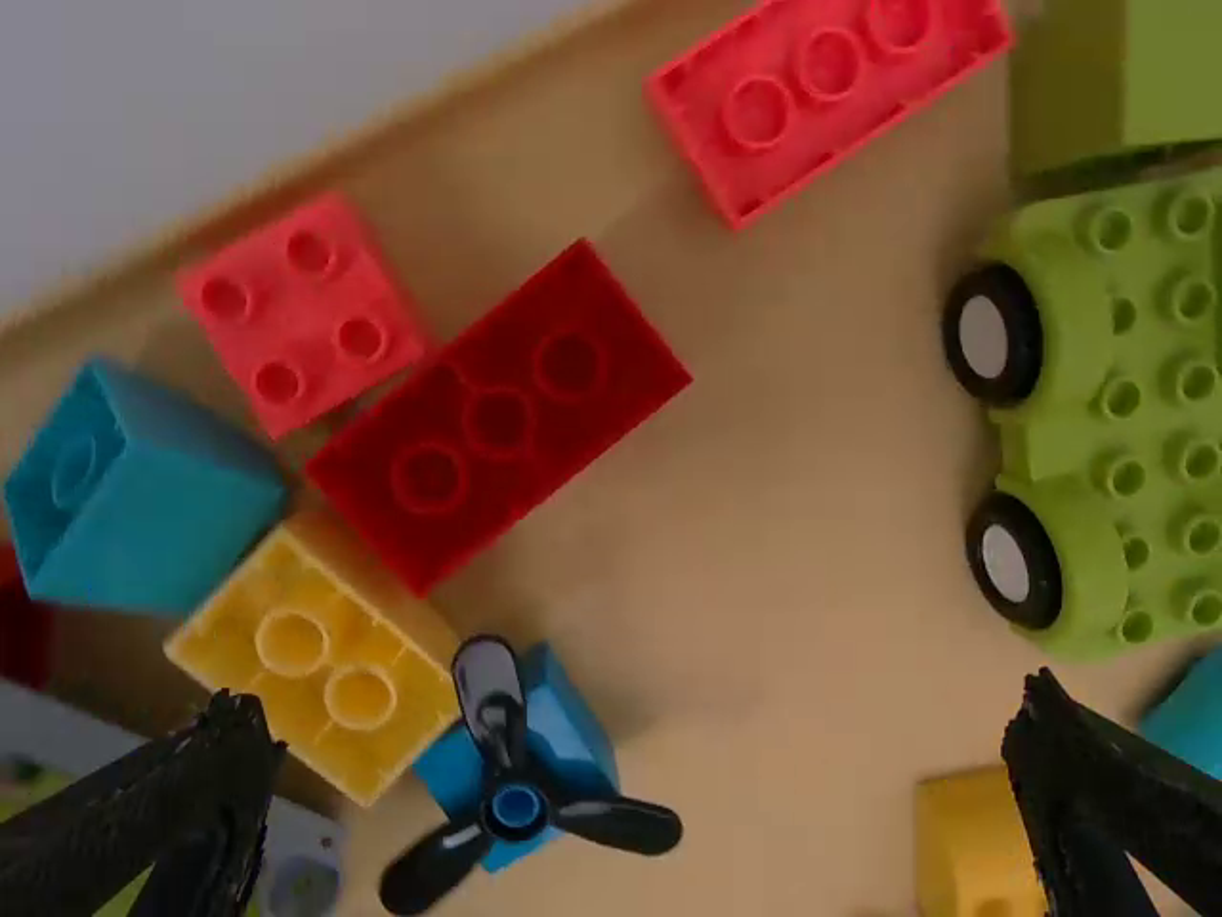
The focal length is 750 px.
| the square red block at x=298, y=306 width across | 3 cm |
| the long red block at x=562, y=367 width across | 3 cm |
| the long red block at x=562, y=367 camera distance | 14 cm |
